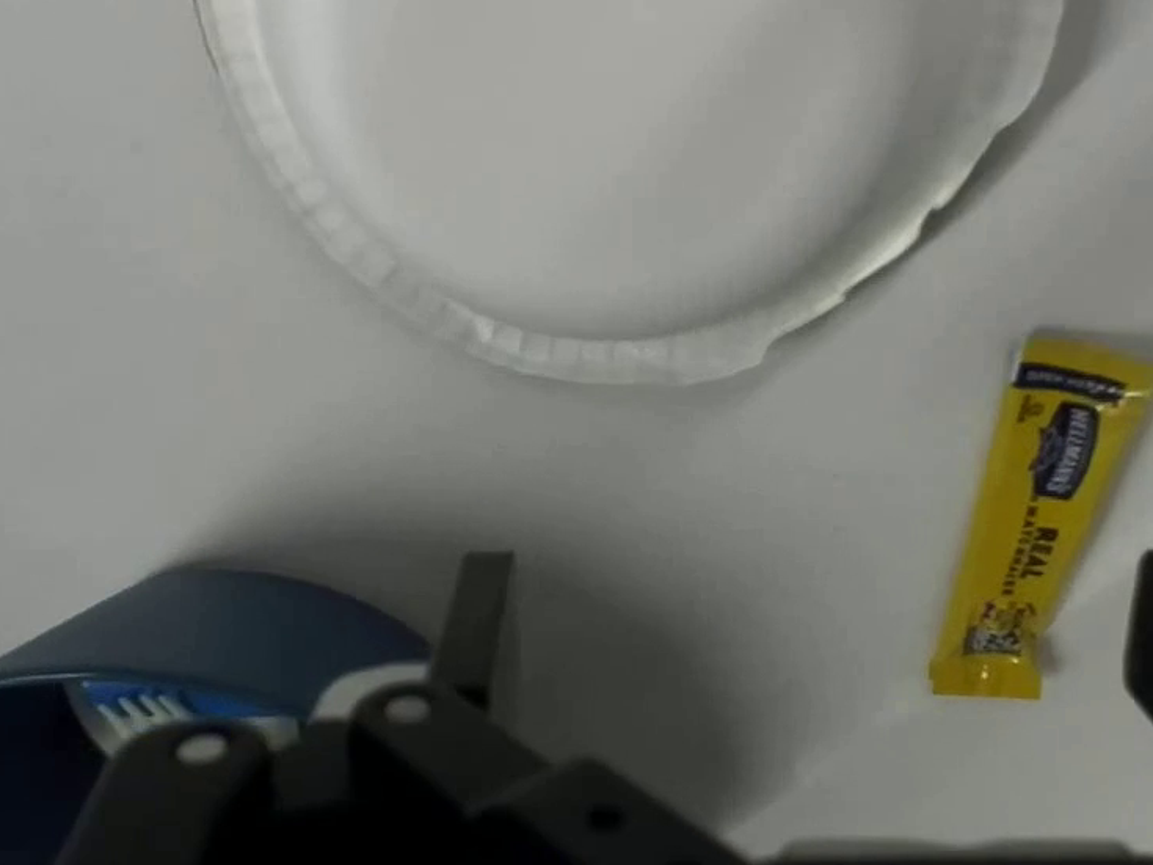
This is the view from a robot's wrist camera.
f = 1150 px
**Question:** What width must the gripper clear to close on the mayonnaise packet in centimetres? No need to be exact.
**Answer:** 3cm

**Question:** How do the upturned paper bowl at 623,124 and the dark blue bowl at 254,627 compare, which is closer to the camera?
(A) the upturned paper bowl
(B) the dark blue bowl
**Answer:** A

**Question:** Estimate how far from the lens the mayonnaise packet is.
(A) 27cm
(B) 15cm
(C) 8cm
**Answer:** A

